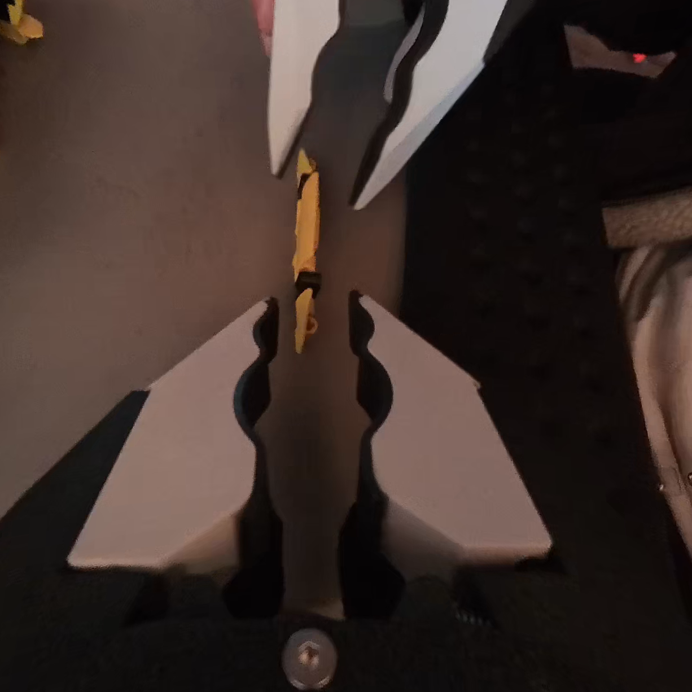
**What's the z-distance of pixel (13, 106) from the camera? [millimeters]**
177 mm

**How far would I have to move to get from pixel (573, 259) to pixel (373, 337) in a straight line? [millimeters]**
138 mm

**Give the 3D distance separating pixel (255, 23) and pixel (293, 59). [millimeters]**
128 mm

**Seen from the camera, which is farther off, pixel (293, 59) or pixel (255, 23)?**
pixel (255, 23)

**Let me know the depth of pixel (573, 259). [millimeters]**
207 mm

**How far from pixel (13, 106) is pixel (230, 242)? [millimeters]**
104 mm

